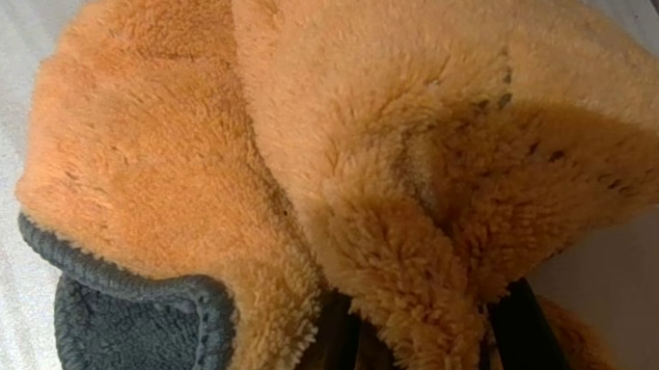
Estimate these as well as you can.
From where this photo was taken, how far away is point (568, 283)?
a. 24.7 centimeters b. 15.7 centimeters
b. 15.7 centimeters
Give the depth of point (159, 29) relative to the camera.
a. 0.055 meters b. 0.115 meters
b. 0.115 meters
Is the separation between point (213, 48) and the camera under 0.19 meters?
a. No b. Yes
b. Yes
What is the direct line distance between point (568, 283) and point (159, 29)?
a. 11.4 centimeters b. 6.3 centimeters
a. 11.4 centimeters
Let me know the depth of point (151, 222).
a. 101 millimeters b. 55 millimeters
a. 101 millimeters
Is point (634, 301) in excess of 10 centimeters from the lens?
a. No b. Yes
b. Yes
